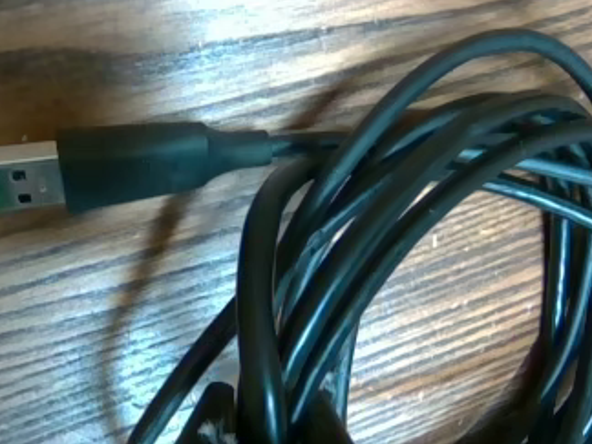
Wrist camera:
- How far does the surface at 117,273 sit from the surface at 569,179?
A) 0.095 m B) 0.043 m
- A
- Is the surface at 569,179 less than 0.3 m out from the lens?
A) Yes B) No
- A
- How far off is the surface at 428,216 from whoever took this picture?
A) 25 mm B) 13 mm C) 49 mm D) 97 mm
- D
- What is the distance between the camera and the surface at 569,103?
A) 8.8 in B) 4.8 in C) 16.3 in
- B
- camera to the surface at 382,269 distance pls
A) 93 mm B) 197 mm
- A
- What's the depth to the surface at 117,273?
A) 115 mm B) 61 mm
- A
